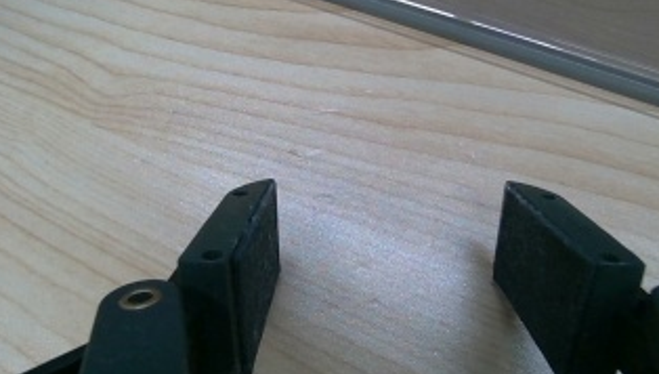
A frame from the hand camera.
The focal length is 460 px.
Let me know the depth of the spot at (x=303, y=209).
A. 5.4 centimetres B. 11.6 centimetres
B. 11.6 centimetres
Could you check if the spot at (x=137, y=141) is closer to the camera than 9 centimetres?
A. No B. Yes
A. No
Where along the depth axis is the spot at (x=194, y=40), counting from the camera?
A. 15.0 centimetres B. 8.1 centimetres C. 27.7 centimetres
A. 15.0 centimetres
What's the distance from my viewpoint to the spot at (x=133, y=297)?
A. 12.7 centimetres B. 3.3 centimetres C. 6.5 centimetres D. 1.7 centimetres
C. 6.5 centimetres
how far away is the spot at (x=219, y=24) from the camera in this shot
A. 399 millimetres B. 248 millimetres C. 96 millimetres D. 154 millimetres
D. 154 millimetres
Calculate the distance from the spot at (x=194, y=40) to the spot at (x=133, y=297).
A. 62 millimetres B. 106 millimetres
B. 106 millimetres
